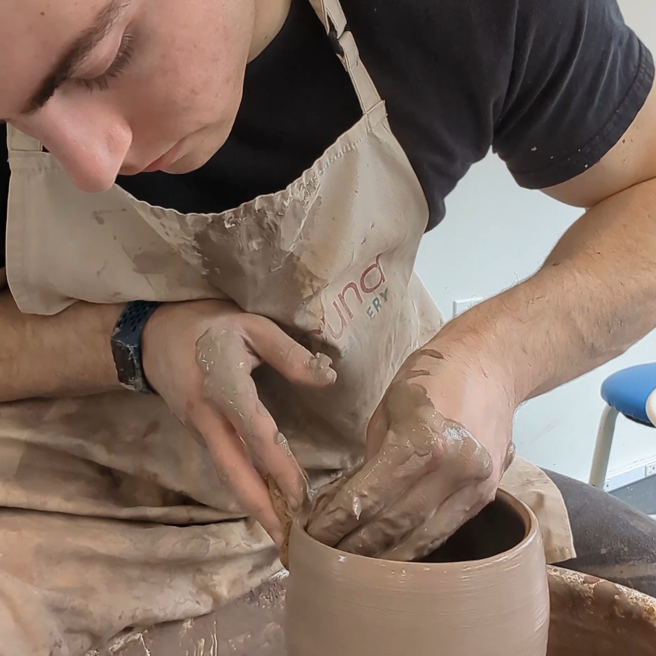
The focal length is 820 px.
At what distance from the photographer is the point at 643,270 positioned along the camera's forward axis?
858 mm

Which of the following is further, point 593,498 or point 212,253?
point 593,498

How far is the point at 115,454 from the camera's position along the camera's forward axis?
36.6 inches

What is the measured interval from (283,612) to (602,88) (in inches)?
25.6

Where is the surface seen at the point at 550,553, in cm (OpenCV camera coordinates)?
(25, 25, 90)

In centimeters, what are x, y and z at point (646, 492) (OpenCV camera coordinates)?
(95, 49, 243)

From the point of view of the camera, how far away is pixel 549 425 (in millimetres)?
2145

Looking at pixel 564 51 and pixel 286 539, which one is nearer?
pixel 286 539

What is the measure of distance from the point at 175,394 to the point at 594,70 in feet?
1.81

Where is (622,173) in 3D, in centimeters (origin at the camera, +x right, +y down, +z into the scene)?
(33, -17, 91)

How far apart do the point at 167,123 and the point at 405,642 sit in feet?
1.40

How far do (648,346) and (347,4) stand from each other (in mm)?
1807

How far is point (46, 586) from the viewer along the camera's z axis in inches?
32.2

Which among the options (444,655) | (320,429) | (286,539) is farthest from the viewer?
(320,429)

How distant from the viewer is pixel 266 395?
956mm

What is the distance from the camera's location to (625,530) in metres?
0.94

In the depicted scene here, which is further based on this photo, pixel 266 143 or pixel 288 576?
pixel 266 143

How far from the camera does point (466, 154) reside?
93cm

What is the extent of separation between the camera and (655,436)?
2438 mm

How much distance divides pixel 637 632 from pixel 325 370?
38 centimetres

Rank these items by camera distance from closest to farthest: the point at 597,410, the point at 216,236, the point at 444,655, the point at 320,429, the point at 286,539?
1. the point at 444,655
2. the point at 286,539
3. the point at 216,236
4. the point at 320,429
5. the point at 597,410

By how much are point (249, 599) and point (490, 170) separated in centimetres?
121

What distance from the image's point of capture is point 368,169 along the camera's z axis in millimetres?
855
